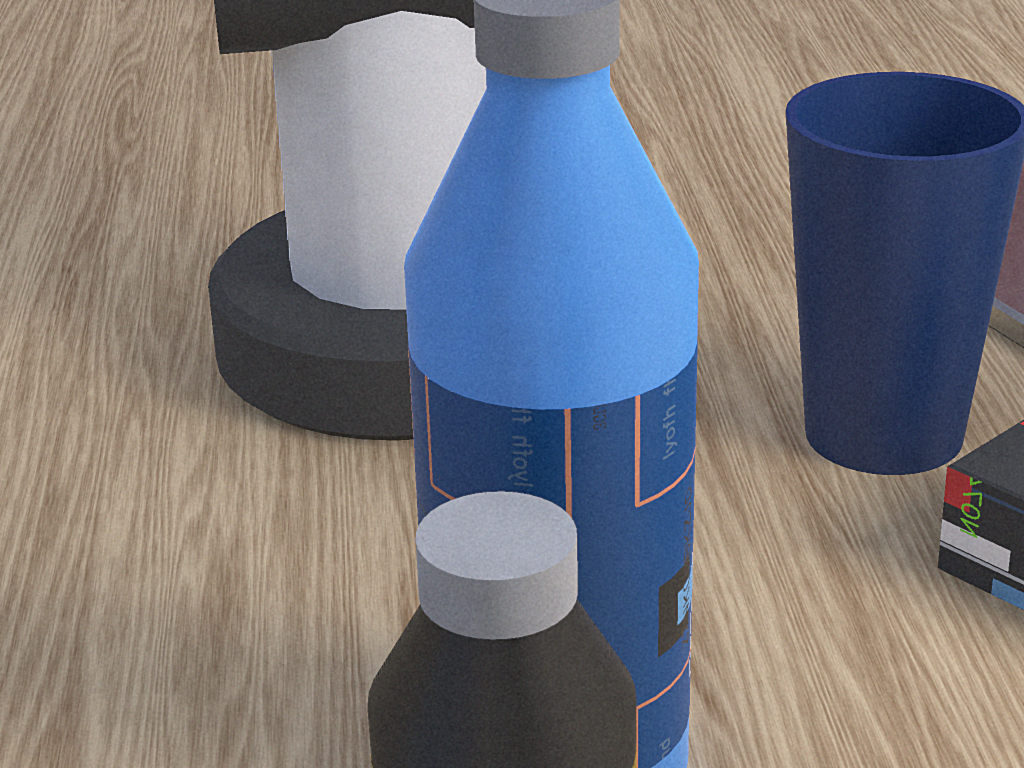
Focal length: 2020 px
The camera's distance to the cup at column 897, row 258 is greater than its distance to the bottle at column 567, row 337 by 16.3 centimeters.
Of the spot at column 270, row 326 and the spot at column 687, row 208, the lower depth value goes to the spot at column 270, row 326.
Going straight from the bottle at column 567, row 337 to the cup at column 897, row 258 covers 19.3 centimeters.
